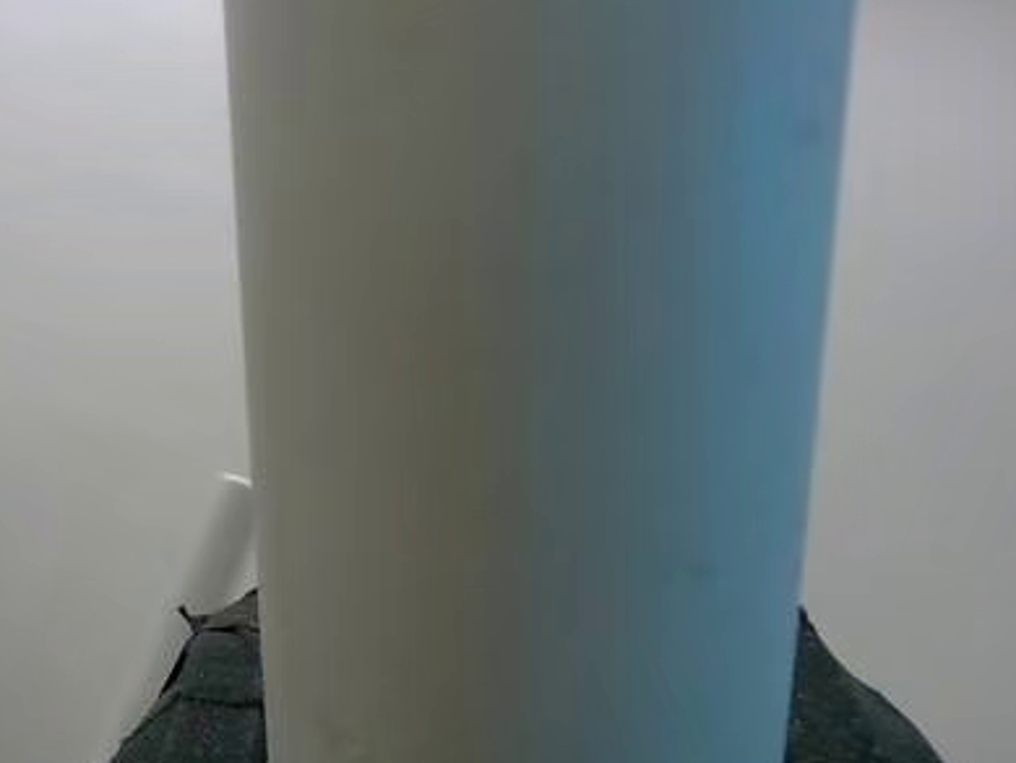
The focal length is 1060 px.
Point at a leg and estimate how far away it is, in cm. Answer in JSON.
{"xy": [532, 459], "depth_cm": 5.4}
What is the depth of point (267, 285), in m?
0.061
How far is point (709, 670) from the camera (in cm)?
5.6
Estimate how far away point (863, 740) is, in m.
0.068
